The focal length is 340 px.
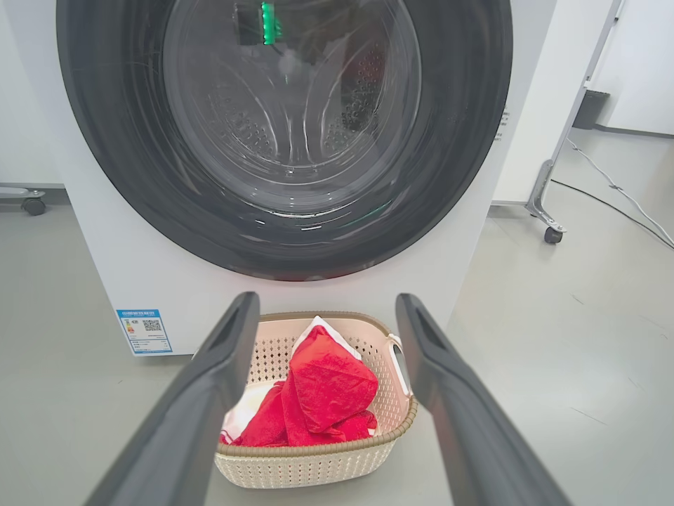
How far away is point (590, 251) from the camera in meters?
1.137

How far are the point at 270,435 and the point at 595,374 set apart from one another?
660 millimetres

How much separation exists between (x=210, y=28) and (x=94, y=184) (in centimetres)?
23.3

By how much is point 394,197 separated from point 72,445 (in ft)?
1.924

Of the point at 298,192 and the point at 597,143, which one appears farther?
the point at 597,143

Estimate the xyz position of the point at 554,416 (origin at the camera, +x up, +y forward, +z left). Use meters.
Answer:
(-0.291, 0.590, -0.387)

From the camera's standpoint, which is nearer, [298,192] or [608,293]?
[298,192]

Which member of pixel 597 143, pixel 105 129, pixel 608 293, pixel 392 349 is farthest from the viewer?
pixel 597 143

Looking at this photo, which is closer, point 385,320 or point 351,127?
point 351,127

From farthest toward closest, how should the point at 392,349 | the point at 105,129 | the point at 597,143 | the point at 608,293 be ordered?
the point at 597,143, the point at 608,293, the point at 392,349, the point at 105,129

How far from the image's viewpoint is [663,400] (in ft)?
2.086

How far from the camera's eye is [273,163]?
463 mm

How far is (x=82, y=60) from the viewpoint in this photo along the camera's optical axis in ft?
1.097

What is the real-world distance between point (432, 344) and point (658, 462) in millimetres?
749

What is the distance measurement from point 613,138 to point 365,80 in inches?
135.18

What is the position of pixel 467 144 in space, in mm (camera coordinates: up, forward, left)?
(128, 417, -156)

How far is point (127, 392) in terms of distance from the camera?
557 millimetres

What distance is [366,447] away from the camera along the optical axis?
366 mm

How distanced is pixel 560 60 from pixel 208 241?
3.604 feet

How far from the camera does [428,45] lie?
0.369 meters

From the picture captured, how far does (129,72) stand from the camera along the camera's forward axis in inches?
14.07

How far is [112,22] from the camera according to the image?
328 millimetres

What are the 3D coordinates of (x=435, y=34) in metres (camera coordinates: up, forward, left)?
(0.223, 0.360, -0.101)
